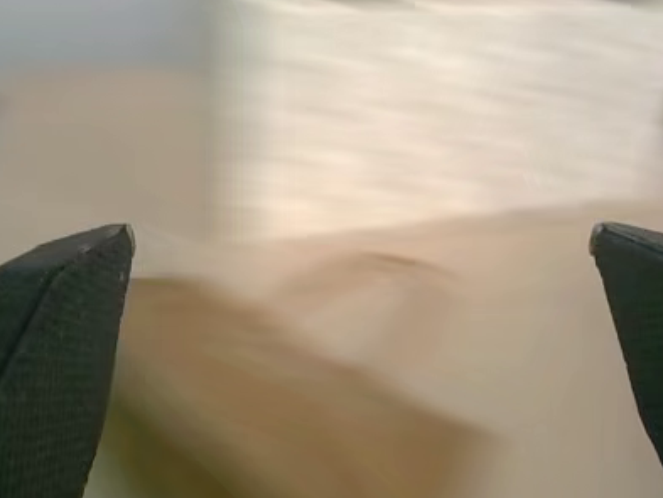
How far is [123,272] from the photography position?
98 mm

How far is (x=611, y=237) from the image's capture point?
0.321 feet

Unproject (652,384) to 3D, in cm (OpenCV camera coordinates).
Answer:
(4.1, 1.7, 8.7)

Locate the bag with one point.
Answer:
(292, 439)

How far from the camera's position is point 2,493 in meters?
0.060

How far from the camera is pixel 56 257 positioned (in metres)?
0.078

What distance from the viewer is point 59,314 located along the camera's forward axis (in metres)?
0.072

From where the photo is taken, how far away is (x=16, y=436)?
62mm

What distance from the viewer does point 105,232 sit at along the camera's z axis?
0.314 ft

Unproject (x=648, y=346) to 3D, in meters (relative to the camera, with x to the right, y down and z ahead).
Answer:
(0.041, 0.013, 0.088)

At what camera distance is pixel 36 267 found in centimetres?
7.4
